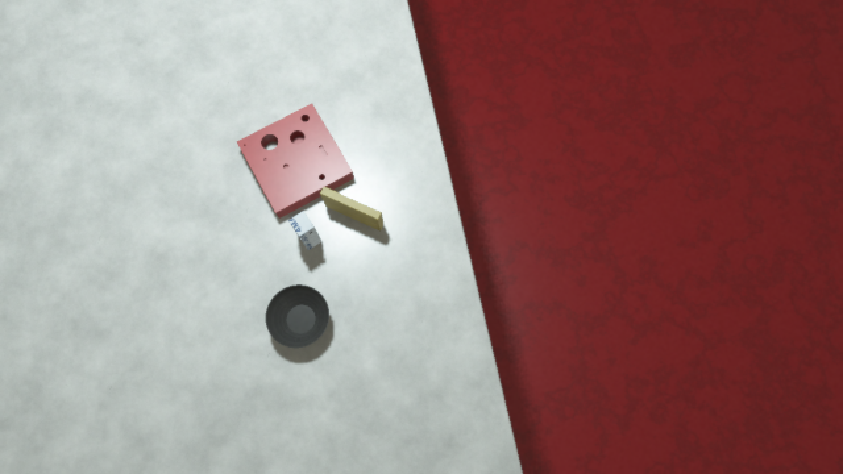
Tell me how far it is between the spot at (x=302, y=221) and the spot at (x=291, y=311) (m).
0.145
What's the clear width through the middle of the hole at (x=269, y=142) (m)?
0.028
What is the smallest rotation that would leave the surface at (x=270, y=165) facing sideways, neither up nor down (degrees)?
90
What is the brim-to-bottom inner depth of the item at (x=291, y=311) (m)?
0.030
